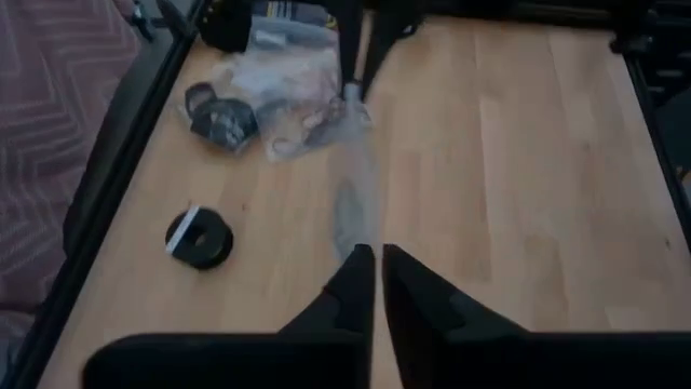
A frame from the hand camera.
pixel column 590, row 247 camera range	427 mm
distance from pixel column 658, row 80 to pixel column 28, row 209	1548 mm
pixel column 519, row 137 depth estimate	502 mm
